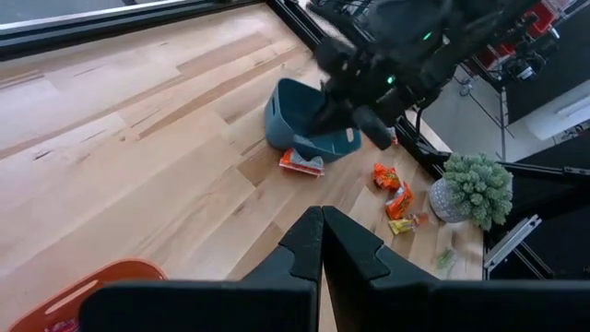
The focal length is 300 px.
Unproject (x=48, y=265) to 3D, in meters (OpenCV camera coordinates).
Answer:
(-0.208, 0.080, 0.247)

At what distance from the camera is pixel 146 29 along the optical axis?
42.6cm

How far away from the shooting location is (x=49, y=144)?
0.951ft

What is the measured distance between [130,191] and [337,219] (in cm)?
28.7

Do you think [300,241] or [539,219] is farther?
[539,219]

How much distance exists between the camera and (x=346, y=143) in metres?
0.479

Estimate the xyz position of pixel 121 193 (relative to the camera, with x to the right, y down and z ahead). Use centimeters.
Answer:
(-18.1, 2.5, 30.5)

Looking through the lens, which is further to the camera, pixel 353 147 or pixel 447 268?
pixel 447 268

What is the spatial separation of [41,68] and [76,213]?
17.2 centimetres

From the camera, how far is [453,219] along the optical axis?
0.587m

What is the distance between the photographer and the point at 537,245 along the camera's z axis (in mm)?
725

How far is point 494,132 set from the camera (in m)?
4.301

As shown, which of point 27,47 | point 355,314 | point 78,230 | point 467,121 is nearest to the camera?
point 355,314

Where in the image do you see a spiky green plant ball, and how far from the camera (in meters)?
(475, 188), 0.537 meters

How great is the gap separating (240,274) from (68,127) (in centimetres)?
23.7

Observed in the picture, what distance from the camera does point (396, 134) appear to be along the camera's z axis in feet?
2.233

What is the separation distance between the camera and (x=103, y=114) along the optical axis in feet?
1.094

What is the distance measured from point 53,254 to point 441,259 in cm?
56.8

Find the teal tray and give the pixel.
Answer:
[307, 117]
